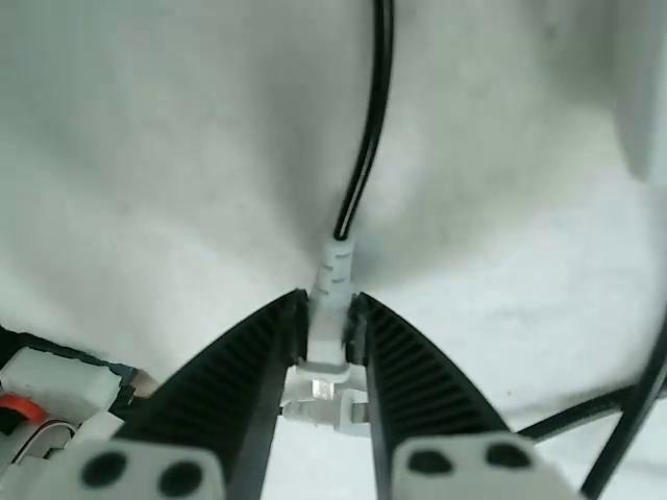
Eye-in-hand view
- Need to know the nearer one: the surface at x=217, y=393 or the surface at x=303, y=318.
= surface at x=217, y=393
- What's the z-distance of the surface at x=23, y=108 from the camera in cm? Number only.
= 11.4
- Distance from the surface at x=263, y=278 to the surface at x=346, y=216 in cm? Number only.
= 3.9
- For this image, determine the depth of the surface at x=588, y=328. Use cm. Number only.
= 11.2
